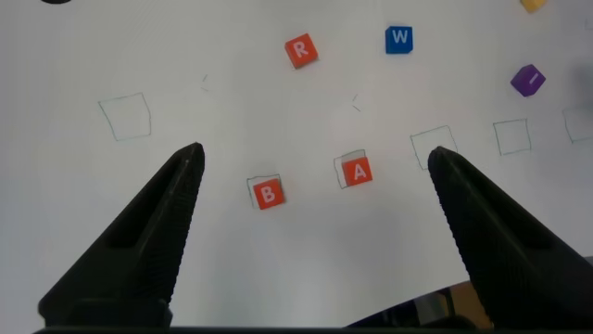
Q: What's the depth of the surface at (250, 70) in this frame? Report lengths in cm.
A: 36.2
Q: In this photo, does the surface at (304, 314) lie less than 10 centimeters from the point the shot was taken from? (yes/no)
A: no
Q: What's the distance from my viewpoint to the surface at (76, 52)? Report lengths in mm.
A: 338
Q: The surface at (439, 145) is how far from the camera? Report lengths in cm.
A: 39.4
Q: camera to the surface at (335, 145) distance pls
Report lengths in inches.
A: 14.8
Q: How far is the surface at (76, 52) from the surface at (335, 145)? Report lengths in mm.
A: 321
